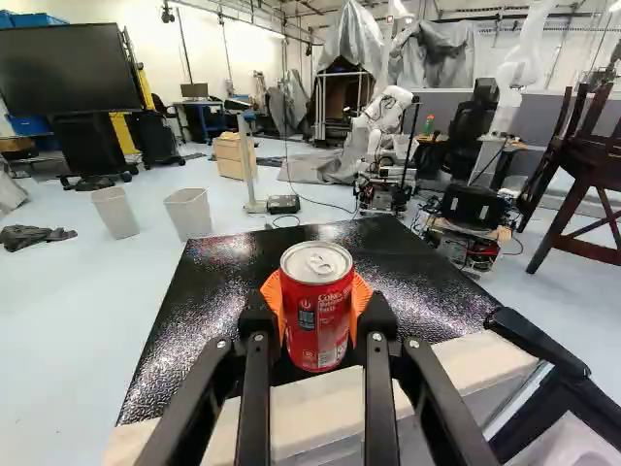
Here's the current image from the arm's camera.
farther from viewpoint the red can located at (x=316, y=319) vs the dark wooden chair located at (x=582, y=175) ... The dark wooden chair
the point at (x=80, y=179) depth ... 3.43 metres
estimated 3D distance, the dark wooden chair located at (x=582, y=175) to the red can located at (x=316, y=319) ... 1.94 metres
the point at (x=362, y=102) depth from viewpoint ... 4.63 metres
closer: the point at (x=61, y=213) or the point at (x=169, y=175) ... The point at (x=61, y=213)
